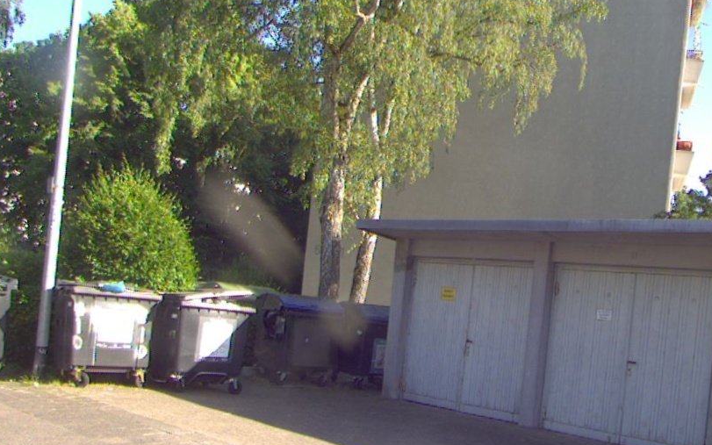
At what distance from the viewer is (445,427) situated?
11.2m

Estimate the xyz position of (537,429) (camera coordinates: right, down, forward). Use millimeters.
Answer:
(2527, 2767, 11669)

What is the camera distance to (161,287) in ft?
41.7

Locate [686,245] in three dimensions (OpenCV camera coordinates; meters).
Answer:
(4.03, 0.25, 10.25)

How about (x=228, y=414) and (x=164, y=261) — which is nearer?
(x=228, y=414)

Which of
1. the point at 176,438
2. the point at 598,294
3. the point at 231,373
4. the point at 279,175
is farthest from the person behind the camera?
the point at 279,175

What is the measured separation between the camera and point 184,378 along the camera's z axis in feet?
39.3

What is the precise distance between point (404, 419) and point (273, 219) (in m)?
37.3

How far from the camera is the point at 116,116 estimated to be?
1868 inches

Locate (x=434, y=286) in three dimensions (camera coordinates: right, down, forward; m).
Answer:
(1.25, 0.98, 13.72)

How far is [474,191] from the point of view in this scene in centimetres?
2595

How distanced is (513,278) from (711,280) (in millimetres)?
3082

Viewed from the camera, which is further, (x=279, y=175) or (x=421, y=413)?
(x=279, y=175)

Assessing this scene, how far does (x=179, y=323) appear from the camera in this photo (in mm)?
11970

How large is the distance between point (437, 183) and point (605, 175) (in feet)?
16.3

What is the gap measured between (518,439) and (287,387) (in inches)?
188

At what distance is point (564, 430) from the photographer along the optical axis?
11.5 metres

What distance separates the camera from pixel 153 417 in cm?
970

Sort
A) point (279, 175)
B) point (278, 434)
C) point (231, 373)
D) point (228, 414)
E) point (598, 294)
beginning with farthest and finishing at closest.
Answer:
point (279, 175) > point (231, 373) > point (598, 294) > point (228, 414) > point (278, 434)

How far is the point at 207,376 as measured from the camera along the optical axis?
39.7 ft

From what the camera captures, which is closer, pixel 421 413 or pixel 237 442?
pixel 237 442

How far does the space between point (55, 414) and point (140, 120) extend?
40.8 metres

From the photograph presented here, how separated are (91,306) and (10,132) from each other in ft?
152
